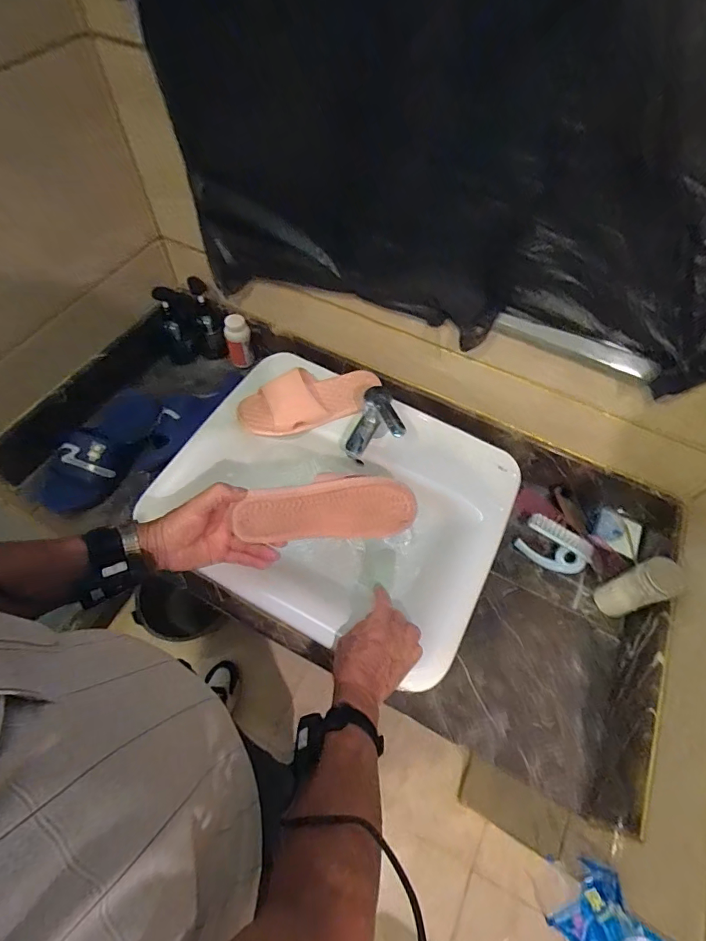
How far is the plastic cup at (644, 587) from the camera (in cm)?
73.4
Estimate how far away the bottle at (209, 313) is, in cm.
96.2
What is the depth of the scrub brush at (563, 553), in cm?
81.3
